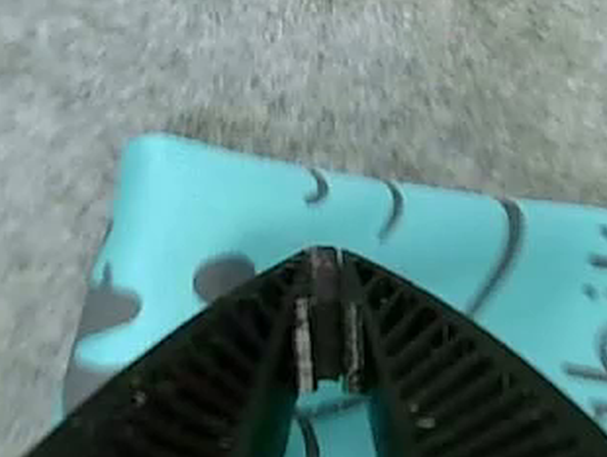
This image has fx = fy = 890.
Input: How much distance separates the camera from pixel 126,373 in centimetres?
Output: About 10.4 centimetres
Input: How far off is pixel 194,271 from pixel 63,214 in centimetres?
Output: About 3.4 centimetres
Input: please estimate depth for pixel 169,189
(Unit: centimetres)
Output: About 14.6 centimetres
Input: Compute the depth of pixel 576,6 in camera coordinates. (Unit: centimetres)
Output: About 19.8 centimetres
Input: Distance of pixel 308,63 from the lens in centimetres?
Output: About 17.8 centimetres
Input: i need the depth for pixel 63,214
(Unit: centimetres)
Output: About 16.4 centimetres
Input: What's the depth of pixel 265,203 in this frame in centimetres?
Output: About 14.7 centimetres
